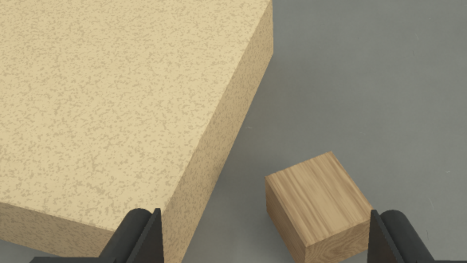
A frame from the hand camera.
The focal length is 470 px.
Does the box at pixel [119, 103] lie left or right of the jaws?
Left, judging by the image.
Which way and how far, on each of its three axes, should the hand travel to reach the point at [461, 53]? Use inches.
5.9 inches to the right, 1.5 inches up and 9.1 inches forward.
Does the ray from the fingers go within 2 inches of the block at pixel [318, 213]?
yes
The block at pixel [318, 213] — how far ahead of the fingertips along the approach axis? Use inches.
Around 3.0 inches to go.
